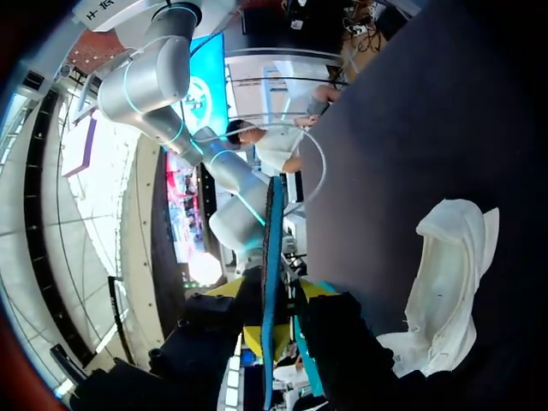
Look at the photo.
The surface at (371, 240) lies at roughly 0.38 m from the camera.
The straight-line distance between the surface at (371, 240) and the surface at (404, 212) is 0.13 m.
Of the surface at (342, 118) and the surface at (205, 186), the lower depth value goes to the surface at (342, 118).
